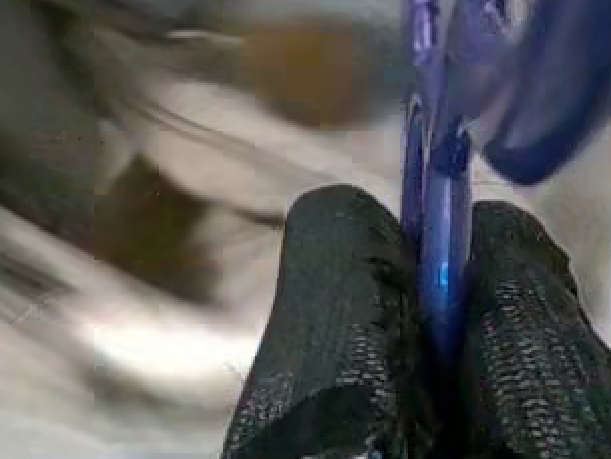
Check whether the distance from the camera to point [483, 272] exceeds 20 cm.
No.
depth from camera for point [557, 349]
6.7 cm.
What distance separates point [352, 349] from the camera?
6.5 cm.
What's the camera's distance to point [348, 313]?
6.8 cm.
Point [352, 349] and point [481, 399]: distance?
1.1 cm.
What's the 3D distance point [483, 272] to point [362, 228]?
1.2 cm.
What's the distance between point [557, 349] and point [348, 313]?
1.8 cm.
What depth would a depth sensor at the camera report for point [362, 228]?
7.7 cm.
